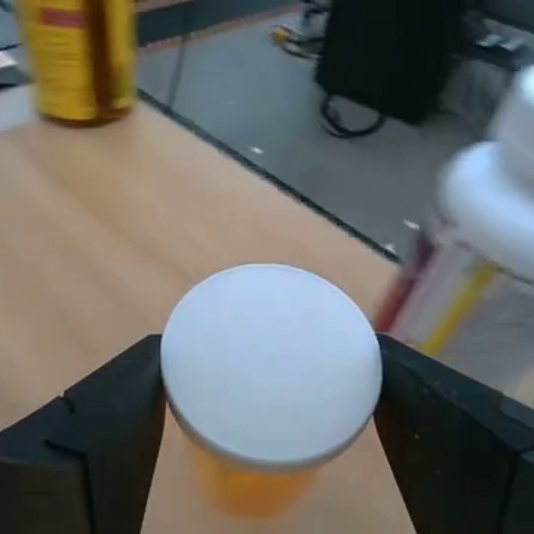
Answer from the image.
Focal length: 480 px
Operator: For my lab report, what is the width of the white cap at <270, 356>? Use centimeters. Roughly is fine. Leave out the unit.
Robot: 4
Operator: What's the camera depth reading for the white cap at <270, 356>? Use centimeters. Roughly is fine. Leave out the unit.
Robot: 9
